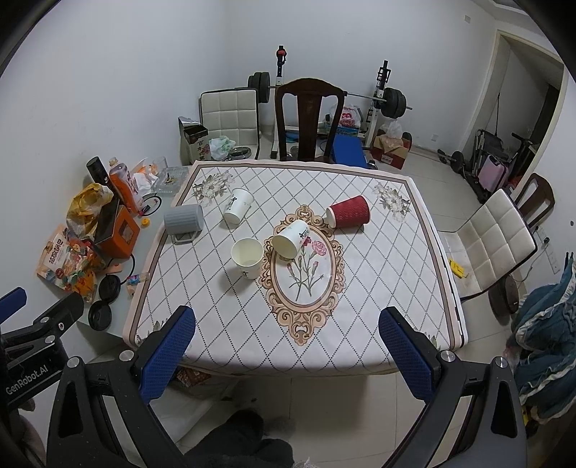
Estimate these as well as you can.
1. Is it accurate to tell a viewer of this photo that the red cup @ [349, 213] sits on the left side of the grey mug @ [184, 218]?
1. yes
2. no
2
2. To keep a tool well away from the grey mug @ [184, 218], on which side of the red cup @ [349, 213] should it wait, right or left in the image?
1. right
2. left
1
